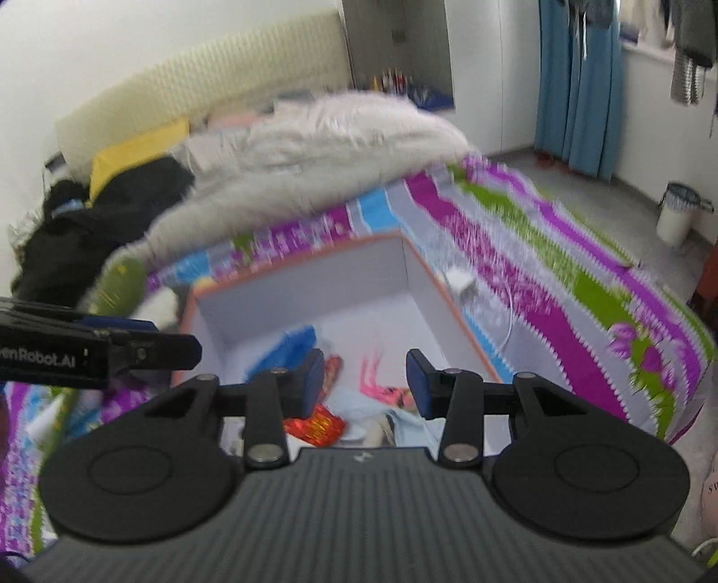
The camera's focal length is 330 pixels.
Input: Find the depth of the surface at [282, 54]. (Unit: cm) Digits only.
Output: 152.7
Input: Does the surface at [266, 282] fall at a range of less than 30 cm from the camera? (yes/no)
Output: No
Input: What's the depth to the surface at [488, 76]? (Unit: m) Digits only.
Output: 1.594
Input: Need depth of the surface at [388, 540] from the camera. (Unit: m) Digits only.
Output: 0.036
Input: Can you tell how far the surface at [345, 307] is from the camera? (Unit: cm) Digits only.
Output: 50.6
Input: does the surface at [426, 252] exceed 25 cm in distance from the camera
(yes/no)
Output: Yes
